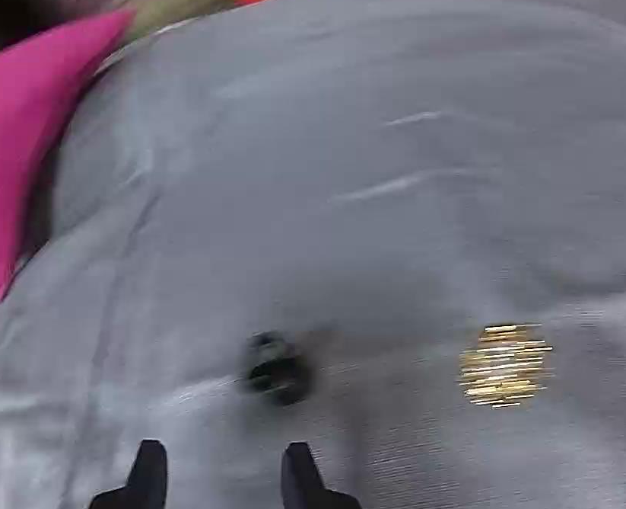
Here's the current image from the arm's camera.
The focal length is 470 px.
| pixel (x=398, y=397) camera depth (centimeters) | 20 |
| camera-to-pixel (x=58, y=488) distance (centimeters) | 25 |
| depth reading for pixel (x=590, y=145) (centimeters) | 25 |
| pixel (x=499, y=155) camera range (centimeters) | 27 |
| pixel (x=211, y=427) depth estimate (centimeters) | 24 |
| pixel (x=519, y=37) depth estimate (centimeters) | 34 |
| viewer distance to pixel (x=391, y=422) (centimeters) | 20 |
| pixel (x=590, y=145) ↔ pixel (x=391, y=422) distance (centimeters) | 20 |
